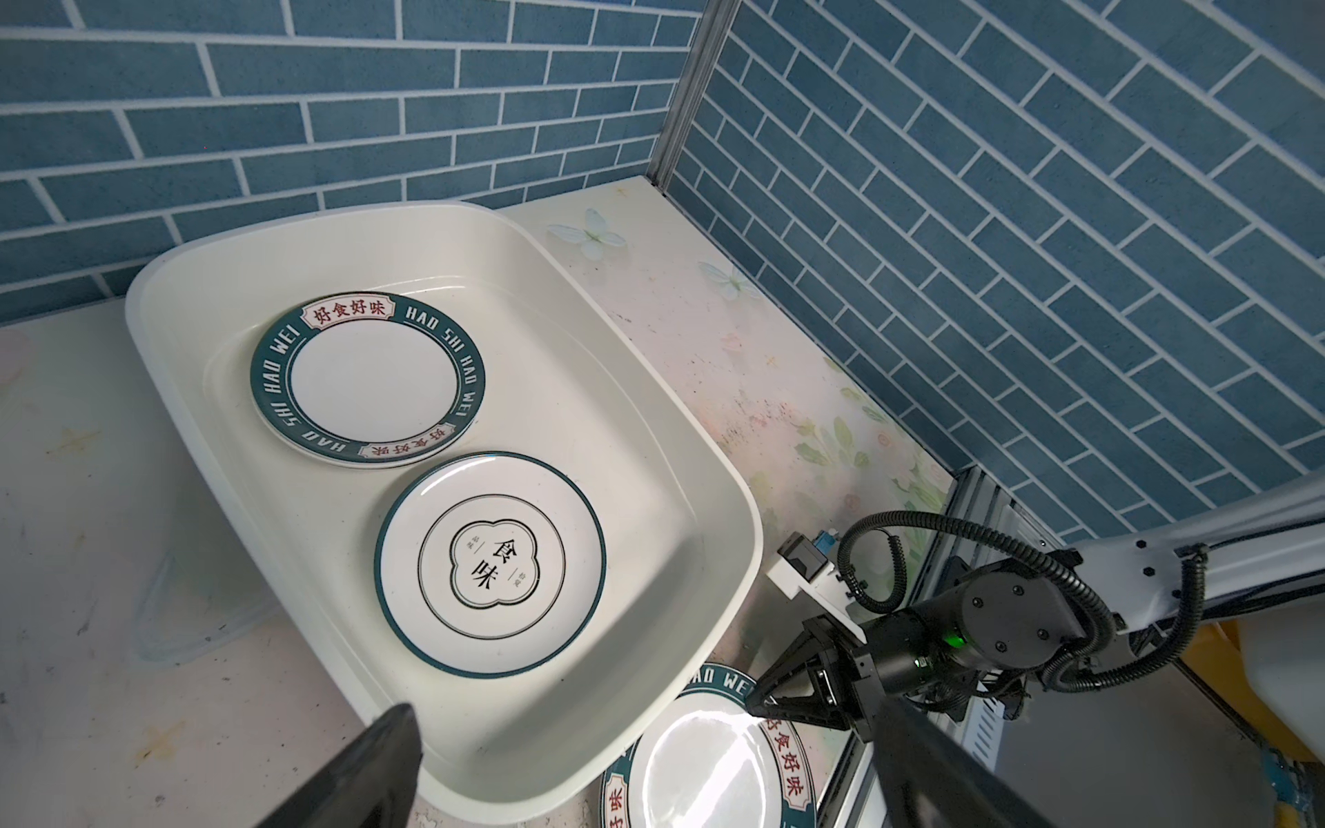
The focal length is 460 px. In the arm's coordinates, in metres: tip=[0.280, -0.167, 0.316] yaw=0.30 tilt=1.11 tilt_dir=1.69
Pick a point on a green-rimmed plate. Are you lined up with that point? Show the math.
Green-rimmed plate: pixel (366, 375)
Where the gripper would land if lowered vertically: (495, 778)
Offset right in the image ≈ -0.162 m
Offset up in the image ≈ 0.285 m
Image right, in the arm's axes = (cos(yaw), sin(yaw)) = (cos(0.30), sin(0.30)) = (0.955, 0.296)
Image up, in the arm's axes = (-sin(yaw), cos(yaw)) = (-0.296, 0.955)
Move = offset right × image right + offset up × image up = -0.162 × (0.955, 0.296) + 0.285 × (-0.296, 0.955) = (-0.239, 0.224) m
Goal = tip + move = (0.280, -0.167) + (-0.239, 0.224) = (0.041, 0.057) m
Distance to move = √((-0.239)² + 0.224²) = 0.328 m
Lined up (within 0.02 m)? 0.328 ≥ 0.02, so no
